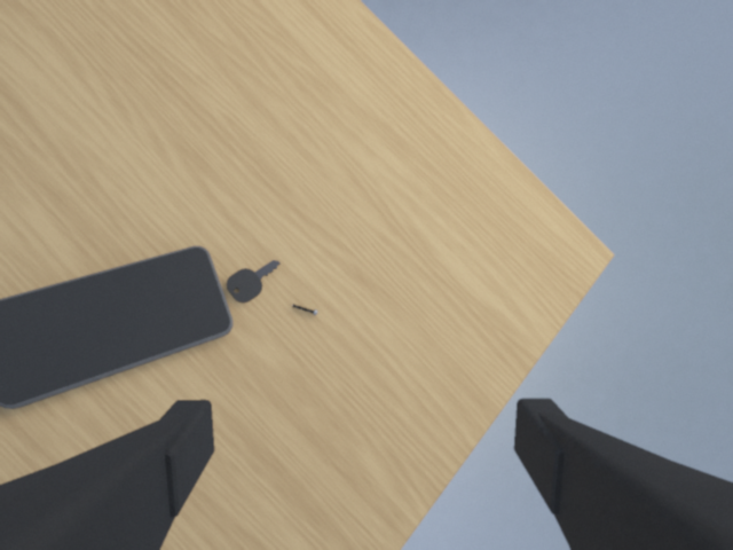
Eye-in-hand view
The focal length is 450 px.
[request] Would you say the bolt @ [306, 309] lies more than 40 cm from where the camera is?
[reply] no
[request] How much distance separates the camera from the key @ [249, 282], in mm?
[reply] 331 mm
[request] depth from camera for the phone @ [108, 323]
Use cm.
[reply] 29.4 cm
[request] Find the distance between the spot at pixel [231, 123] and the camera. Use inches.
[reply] 14.5 in
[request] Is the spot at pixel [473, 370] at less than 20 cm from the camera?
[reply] no
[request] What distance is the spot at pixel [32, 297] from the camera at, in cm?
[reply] 28.7 cm
